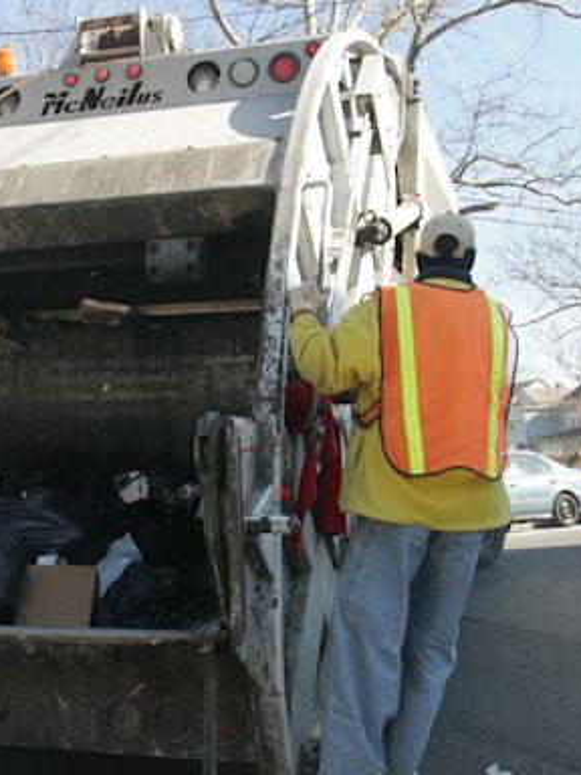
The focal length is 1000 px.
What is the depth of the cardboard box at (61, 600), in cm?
296.3
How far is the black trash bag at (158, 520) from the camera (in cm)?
343.0
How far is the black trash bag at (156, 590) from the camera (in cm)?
298.6
